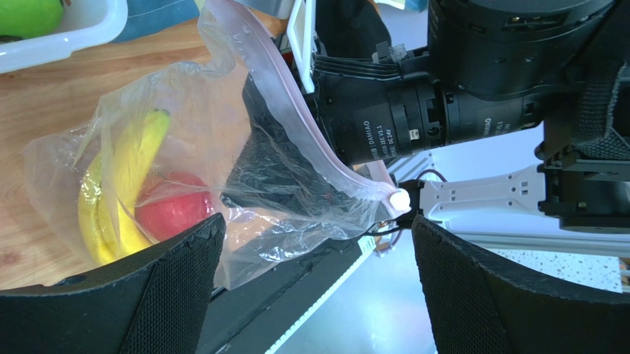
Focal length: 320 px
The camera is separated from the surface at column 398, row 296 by 0.722 m.
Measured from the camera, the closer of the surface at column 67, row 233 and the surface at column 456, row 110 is the surface at column 456, row 110.
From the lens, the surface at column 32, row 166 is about 0.300 m away.
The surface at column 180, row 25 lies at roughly 0.408 m from the camera.
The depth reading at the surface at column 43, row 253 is 0.302 m.
